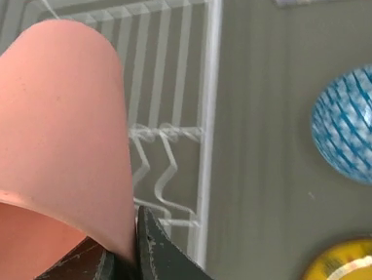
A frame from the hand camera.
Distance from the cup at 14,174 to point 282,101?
around 0.421 metres
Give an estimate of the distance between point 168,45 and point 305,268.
around 0.331 metres
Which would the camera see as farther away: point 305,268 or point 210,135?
point 210,135
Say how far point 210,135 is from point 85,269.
around 0.403 metres
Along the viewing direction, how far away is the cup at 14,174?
around 0.086 metres
